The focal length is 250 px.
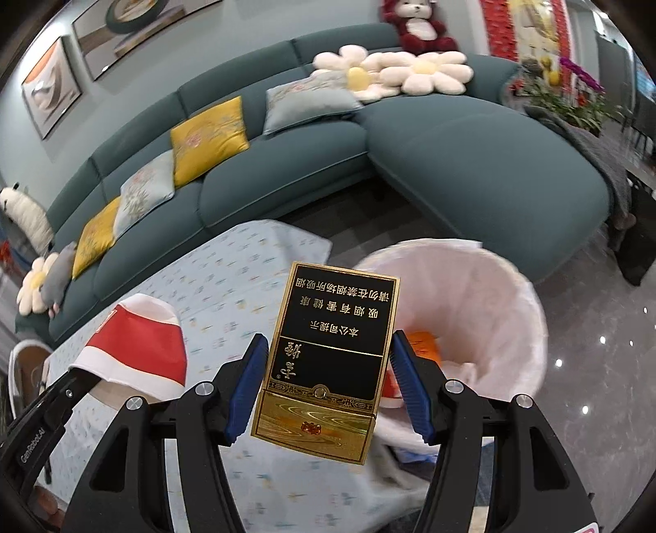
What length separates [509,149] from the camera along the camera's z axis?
492 millimetres

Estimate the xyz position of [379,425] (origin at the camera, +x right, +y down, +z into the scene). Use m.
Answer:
(0.043, 0.129, 0.190)

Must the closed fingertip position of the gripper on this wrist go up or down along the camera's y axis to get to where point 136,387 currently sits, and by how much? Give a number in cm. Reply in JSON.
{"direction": "down", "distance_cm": 3.0}

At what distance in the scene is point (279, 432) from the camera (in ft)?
0.326

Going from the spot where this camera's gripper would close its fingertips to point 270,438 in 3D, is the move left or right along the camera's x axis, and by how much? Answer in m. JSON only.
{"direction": "left", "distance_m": 0.029}

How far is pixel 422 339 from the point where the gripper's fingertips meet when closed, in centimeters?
31.3

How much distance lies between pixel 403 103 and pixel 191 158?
96.8 cm

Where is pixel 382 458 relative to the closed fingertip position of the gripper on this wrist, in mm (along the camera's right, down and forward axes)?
(60, 175, 106)

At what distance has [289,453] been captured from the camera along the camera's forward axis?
0.705 ft

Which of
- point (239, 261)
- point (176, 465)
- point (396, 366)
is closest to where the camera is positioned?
point (396, 366)

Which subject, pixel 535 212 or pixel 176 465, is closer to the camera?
pixel 176 465

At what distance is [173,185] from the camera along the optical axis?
95.6 centimetres

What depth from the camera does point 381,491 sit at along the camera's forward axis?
178 millimetres

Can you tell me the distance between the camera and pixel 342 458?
0.303ft

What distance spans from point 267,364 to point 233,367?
1.00 inches

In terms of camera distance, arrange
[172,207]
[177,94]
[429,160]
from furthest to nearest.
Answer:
[177,94] > [172,207] > [429,160]

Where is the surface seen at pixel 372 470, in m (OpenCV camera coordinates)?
(0.044, 0.199, 0.201)

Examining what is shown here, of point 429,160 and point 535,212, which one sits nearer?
point 535,212

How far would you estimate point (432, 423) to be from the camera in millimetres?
62

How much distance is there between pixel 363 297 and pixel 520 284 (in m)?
0.234

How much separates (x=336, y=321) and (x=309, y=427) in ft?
0.168

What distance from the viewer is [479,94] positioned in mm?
854

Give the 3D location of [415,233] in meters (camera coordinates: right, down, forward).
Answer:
(0.338, -0.165, 0.959)

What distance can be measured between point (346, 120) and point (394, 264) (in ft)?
2.897

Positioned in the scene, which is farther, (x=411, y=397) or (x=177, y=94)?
(x=177, y=94)

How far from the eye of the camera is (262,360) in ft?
0.340

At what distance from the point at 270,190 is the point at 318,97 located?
18.38 inches
